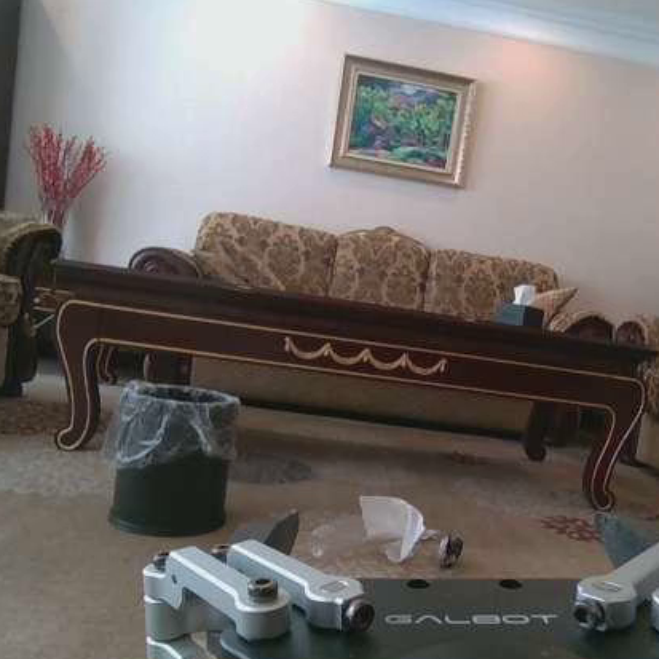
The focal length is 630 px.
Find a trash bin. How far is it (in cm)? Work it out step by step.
Pixel: (168, 444)
Endpoints: (107, 454), (226, 467)
Apparent size = √((226 − 107)² + (467 − 454)²) = 120 px
Real size ≈ 22.3 cm
Depth = focal length × real size ÷ apparent size = 630 × 22.3 ÷ 120 = 117.1 cm
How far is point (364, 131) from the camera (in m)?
3.704
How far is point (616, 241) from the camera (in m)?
3.904
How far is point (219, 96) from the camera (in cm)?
360.2
